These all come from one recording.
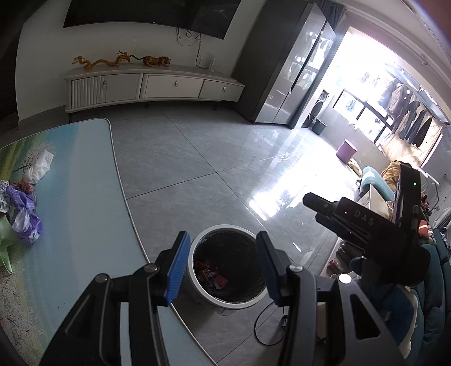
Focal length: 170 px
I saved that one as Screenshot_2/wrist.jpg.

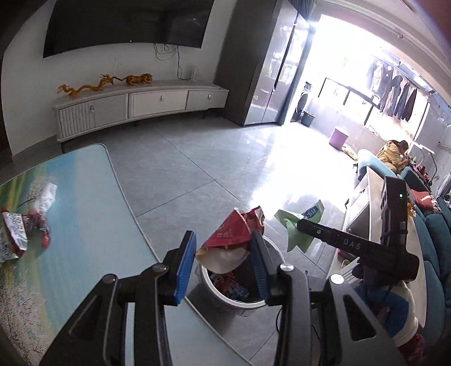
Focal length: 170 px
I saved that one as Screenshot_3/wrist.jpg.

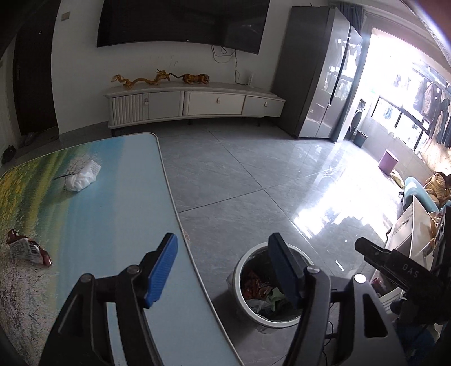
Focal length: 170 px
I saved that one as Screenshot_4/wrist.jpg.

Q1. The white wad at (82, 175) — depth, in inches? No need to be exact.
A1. Roughly 9 in from the viewpoint.

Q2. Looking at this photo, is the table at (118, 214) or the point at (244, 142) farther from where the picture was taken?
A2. The point at (244, 142) lies farther out.

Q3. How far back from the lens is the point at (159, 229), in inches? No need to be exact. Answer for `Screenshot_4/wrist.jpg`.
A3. Roughly 9 in from the viewpoint.

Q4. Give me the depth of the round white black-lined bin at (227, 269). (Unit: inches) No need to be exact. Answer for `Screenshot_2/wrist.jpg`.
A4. Close to 23 in.

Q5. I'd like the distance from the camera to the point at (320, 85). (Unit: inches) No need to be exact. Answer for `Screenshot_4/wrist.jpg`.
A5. 54 in from the camera.

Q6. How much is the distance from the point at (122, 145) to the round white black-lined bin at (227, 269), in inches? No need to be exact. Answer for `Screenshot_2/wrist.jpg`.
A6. Just about 38 in.

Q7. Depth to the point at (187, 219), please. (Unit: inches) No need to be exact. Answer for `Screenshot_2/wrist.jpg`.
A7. About 31 in from the camera.

